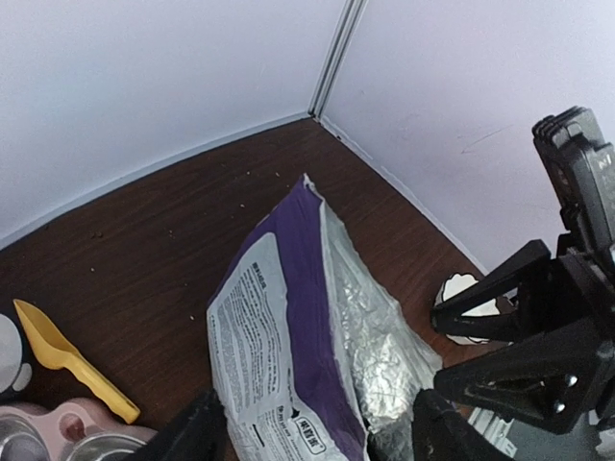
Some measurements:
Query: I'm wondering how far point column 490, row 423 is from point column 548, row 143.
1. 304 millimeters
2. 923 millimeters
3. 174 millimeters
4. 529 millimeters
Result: 4
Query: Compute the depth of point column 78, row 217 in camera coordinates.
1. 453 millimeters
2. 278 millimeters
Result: 1
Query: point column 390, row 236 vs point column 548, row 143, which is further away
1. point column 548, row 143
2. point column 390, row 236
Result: 2
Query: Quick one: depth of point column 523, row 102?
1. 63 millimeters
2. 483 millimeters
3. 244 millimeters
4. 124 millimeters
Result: 2
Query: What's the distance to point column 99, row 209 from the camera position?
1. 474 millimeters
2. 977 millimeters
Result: 1
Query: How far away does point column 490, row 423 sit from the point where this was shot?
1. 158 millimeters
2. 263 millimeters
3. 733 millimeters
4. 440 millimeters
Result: 4
